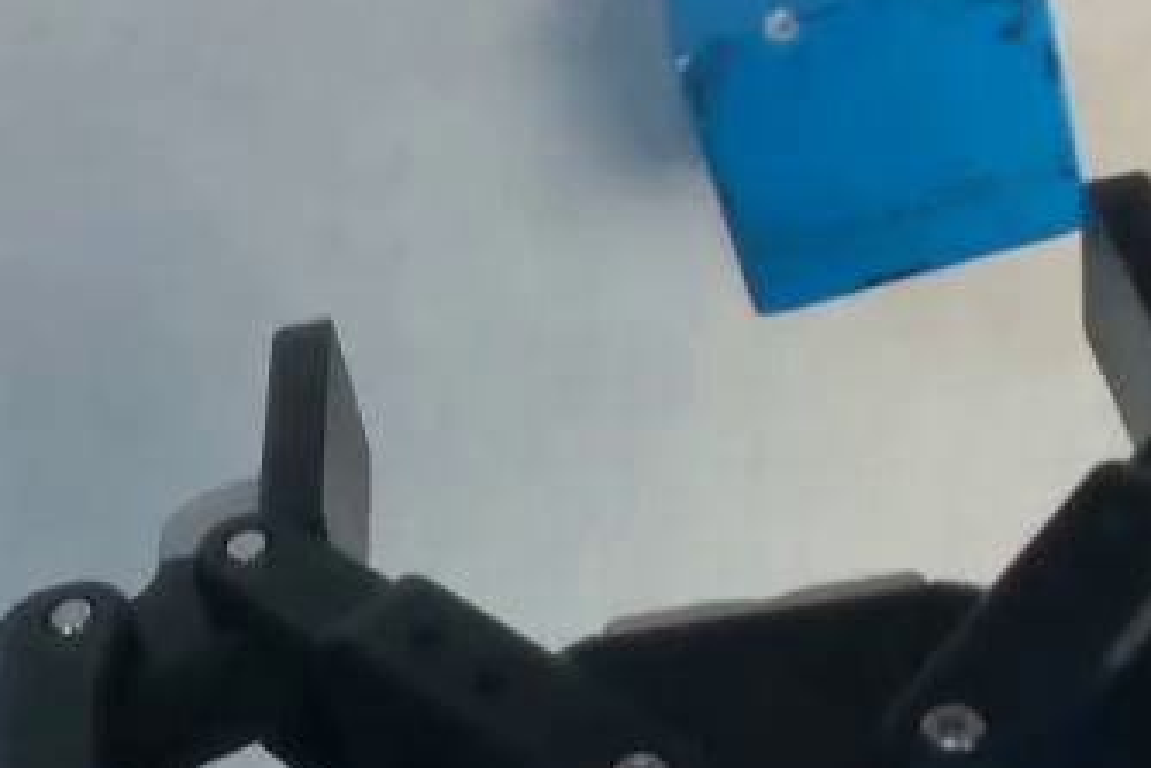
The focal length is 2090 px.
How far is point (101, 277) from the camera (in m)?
0.382
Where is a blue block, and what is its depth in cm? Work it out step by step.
Position in the image: (866, 46)
Opposite edges: (689, 106), (1046, 4)
Span in the image = sqrt((1046 - 689)^2 + (106 - 4)^2) = 371 px
Physical span ≈ 4.9 cm
Depth = focal length * physical span / span in the image = 2090 * 4.9 / 371 = 27.6 cm
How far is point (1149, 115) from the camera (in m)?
0.349
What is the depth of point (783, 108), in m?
0.296
